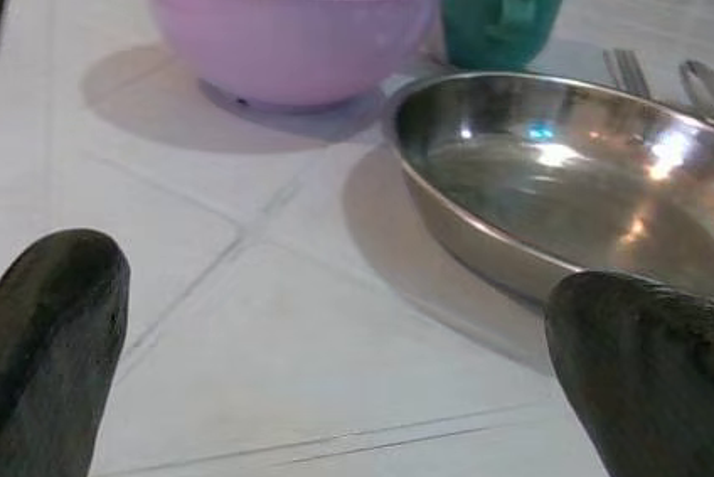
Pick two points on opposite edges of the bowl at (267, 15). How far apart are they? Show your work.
True size ≈ 11.6 cm
Edges: (152, 6), (426, 29)
Apparent size = √((426 − 152)² + (29 − 6)²) = 275 px
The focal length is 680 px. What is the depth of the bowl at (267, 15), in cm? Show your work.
Distance = focal length × true size / apparent size = 680 × 11.6 / 275 = 28.7 cm
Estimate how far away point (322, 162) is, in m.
0.283
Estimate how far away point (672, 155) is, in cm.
28.6
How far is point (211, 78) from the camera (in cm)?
30.8
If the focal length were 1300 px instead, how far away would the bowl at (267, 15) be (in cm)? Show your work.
Distance = focal length × true size / apparent size = 1300 × 11.6 / 275 = 54.8 cm
